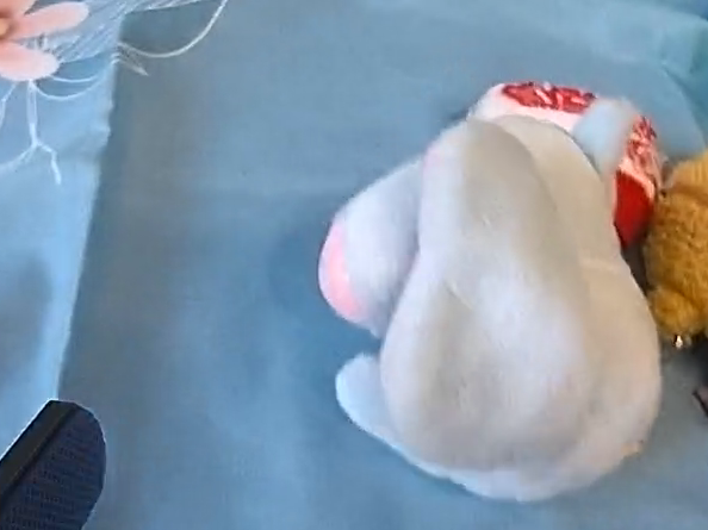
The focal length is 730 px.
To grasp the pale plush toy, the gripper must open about 7.4 centimeters.
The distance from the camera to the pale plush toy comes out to 15.0 centimeters.
